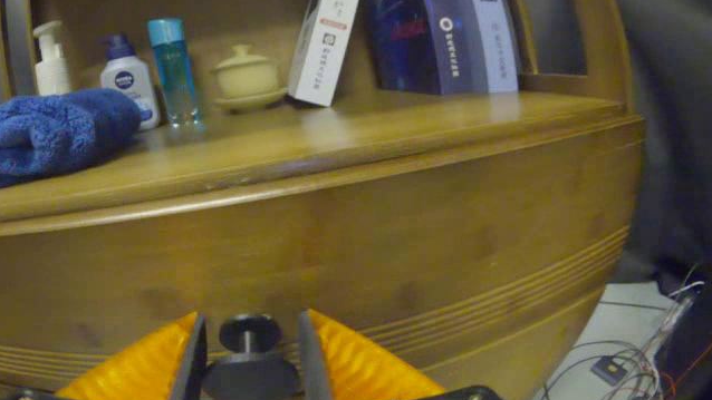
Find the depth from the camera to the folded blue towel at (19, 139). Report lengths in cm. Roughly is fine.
about 14 centimeters
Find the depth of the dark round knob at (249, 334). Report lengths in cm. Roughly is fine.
about 14 centimeters
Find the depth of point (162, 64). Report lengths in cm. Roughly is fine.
about 33 centimeters
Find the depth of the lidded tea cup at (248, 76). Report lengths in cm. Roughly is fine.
about 34 centimeters
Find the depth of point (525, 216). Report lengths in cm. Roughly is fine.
about 17 centimeters
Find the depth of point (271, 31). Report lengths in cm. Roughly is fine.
about 43 centimeters
